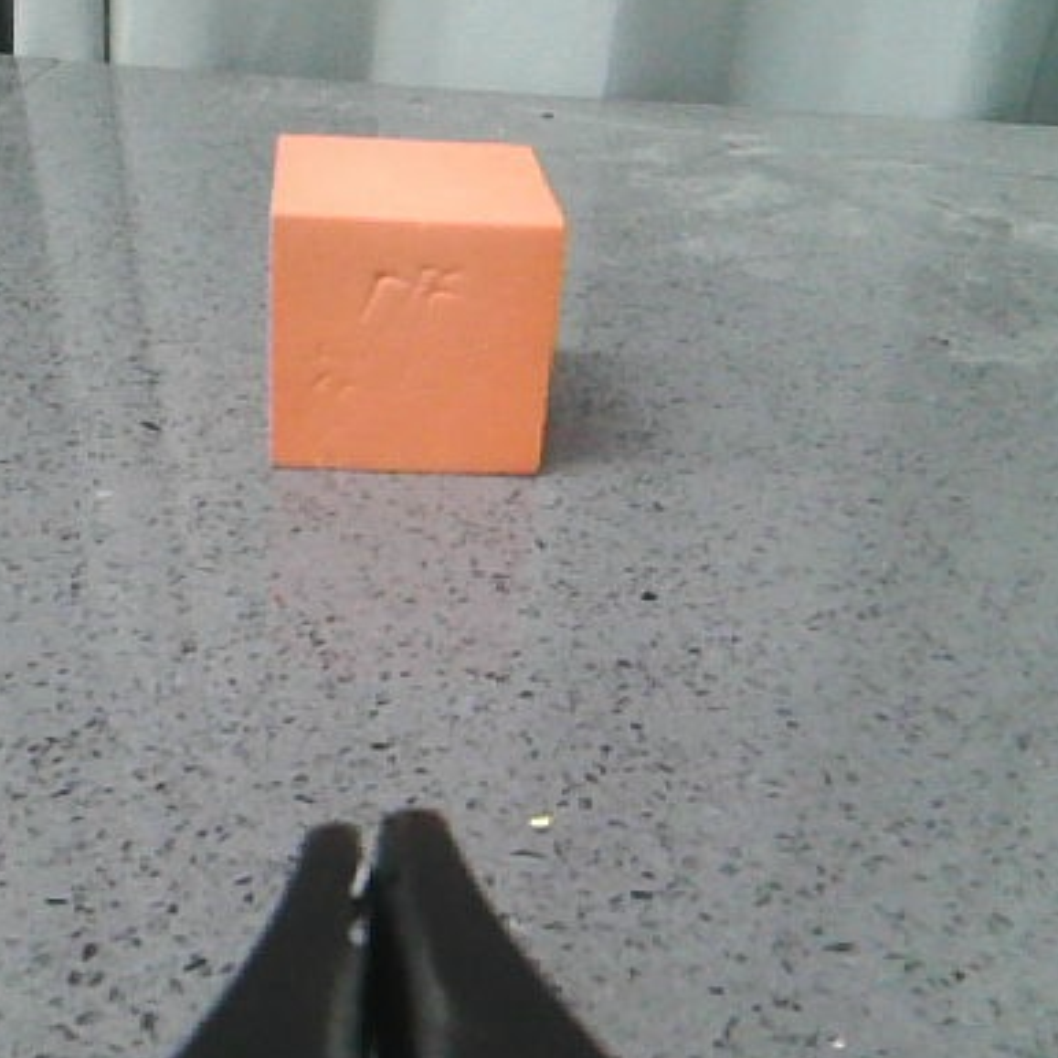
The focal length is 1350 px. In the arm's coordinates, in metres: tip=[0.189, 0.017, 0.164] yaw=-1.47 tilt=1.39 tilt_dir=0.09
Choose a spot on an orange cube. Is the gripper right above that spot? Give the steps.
Orange cube: at (412, 305)
Spot straight below the gripper: below the picture
Error right in the picture: about 0.006 m
Error up in the picture: about 0.187 m
Picture right, in the arm's axes = (cos(yaw), sin(yaw)) = (cos(-1.47), sin(-1.47)) = (0.101, -0.995)
Picture up, in the arm's axes = (-sin(yaw), cos(yaw)) = (0.995, 0.101)
Move = error right * picture right + error up * picture up = 0.006 * (0.101, -0.995) + 0.187 * (0.995, 0.101) = (0.187, 0.013) m
New position = tip + move = (0.189, 0.017) + (0.187, 0.013) = (0.376, 0.030) m
Length of the move = sqrt(0.187^2 + 0.013^2) = 0.187 m
Lined up (within 0.02 m)? 0.187 >= 0.02, so no
